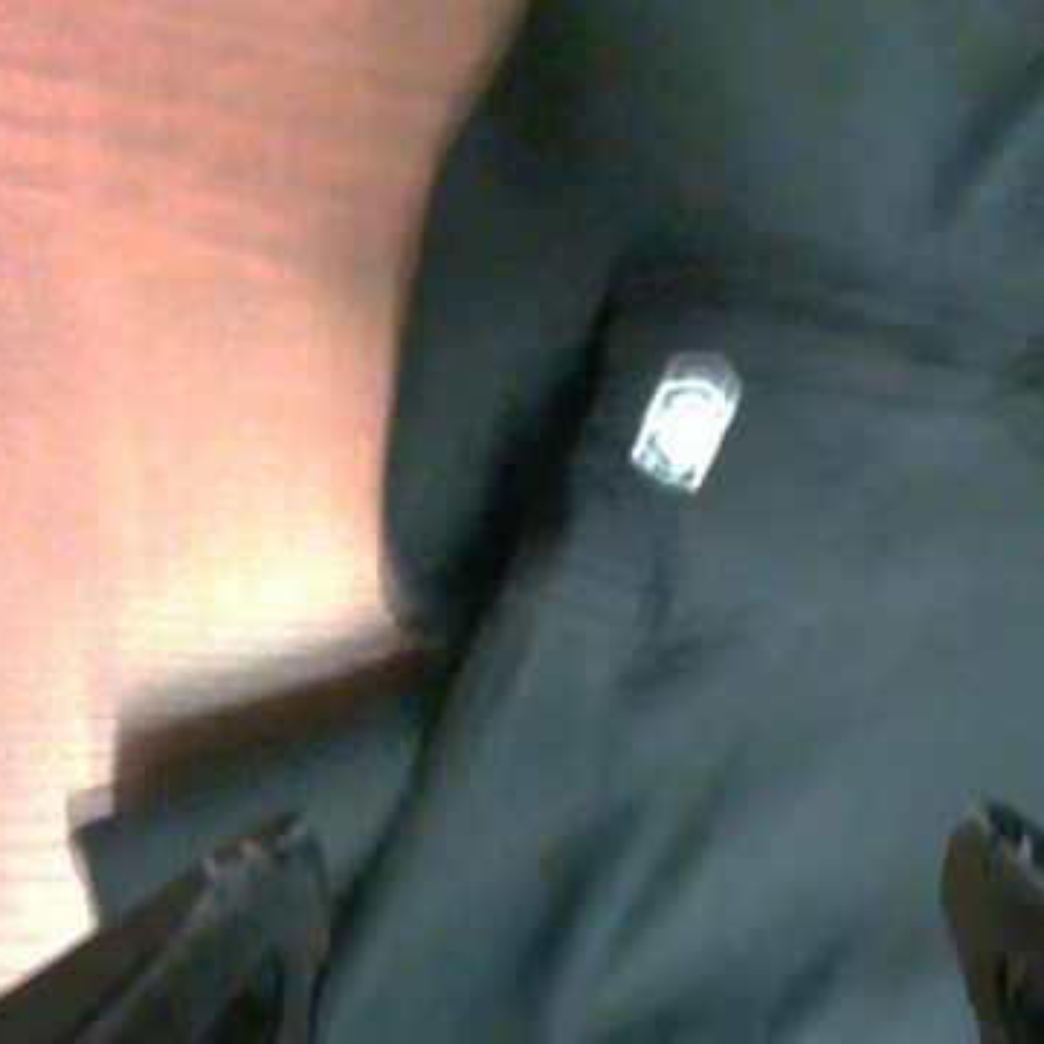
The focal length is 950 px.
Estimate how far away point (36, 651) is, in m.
0.211
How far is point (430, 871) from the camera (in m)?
0.229
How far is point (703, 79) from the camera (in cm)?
24.2
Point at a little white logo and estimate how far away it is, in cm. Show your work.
Position in the image: (685, 421)
Edge pixels: (657, 482), (717, 353)
Size in pixels = sqrt((717 - 657)^2 + (482 - 353)^2) = 142 px
True size: about 3.7 cm
Depth = focal length * true size / size in pixels = 950 * 3.7 / 142 = 24.8 cm
